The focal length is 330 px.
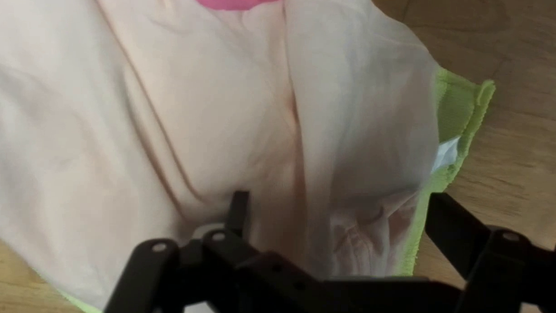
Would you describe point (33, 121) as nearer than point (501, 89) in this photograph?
Yes

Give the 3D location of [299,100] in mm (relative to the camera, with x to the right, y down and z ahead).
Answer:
(10, -26, 155)

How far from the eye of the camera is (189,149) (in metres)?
0.14

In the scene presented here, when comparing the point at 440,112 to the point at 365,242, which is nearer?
the point at 365,242

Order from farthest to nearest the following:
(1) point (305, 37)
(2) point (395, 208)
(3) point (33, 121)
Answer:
(2) point (395, 208) → (1) point (305, 37) → (3) point (33, 121)

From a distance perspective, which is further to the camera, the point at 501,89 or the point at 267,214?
the point at 501,89

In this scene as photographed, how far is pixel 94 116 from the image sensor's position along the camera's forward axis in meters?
0.14

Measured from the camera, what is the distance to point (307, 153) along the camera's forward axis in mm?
156

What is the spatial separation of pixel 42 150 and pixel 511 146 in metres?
0.28

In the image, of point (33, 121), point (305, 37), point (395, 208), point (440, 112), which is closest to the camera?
point (33, 121)

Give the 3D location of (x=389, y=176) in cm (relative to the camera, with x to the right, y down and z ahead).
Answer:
(5.7, 1.0, 17.0)

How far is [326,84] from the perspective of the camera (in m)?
0.16

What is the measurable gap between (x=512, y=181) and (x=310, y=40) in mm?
191

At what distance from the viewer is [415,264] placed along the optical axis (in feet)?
0.81

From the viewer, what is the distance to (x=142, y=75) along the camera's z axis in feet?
0.47

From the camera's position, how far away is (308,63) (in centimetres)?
15.6

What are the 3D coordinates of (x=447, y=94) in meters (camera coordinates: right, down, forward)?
(0.109, -0.040, 0.213)

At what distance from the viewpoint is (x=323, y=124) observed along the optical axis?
0.16 m

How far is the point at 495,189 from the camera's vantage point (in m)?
0.24

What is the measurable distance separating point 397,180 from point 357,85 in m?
0.05

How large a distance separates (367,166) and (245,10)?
10.0 cm

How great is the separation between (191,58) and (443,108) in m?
0.16

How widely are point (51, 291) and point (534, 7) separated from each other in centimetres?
36.8
